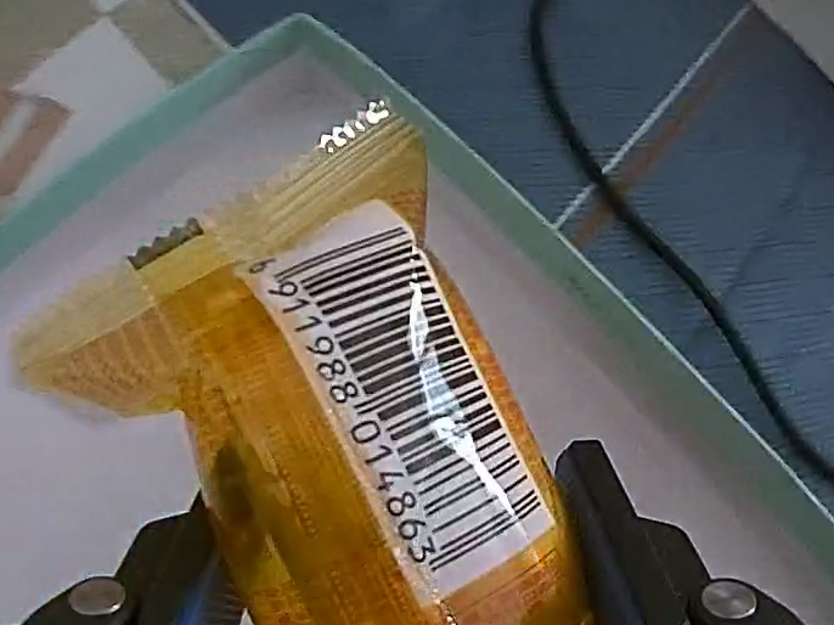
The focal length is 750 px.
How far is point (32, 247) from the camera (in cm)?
19.0
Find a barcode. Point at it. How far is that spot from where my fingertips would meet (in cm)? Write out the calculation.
Where the fingertips would meet: pixel (409, 464), depth ~ 12.9 cm
Barcode: pixel (366, 321), depth ~ 9.1 cm
Forward = object depth - fingertip depth = 9.1 - 12.9 = -3.8 cm
Right of the fingertips ~ -0.6 cm
Down from the fingertips ~ -2.9 cm
Distance = sqrt(forward**2 + right**2 + down**2) = sqrt((-3.8)**2 + (-0.6)**2 + (-2.9)**2) = 4.8 cm
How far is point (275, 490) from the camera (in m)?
0.084
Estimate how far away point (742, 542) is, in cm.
16.6
